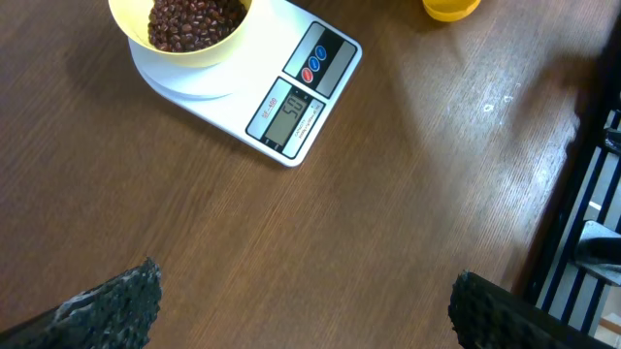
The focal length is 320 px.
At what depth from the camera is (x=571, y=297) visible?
11.91 inches

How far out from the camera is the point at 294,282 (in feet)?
0.993

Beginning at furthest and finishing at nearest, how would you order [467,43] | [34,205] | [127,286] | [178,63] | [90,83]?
[467,43] > [90,83] > [34,205] > [178,63] > [127,286]

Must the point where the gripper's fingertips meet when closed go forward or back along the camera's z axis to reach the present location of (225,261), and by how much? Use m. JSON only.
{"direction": "forward", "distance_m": 0.207}

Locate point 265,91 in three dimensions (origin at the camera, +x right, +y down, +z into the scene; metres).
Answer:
(-0.045, -0.083, 0.311)

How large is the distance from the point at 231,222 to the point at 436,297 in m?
0.214

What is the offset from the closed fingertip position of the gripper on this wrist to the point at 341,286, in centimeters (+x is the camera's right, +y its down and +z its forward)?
(3.0, 7.4, 20.9)

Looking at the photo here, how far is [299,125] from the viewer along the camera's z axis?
313 mm

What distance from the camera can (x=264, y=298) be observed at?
29.9 cm

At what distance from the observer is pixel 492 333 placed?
0.264ft

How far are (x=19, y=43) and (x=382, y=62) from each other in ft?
1.274

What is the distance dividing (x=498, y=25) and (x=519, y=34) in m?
0.027

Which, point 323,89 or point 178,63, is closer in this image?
point 178,63

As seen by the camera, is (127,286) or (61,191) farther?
(61,191)

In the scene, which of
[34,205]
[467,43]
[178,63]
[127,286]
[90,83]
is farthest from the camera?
[467,43]

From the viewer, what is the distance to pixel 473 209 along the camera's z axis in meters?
0.325

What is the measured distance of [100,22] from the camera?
34.0 cm

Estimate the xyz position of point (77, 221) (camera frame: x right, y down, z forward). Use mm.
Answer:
(-226, 45, 302)

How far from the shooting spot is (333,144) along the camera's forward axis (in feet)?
1.079

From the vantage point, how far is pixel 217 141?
0.323m

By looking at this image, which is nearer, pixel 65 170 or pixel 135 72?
pixel 65 170

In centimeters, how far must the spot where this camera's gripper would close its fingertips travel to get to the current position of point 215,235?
23.1

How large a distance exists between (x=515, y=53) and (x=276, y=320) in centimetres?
39.2

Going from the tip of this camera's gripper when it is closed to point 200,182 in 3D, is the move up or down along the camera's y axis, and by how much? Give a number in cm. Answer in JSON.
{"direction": "up", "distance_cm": 2.6}

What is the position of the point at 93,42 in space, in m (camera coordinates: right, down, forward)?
(-0.234, -0.143, 0.335)

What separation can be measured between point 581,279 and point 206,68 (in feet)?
1.366

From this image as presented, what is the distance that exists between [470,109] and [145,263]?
0.371 m
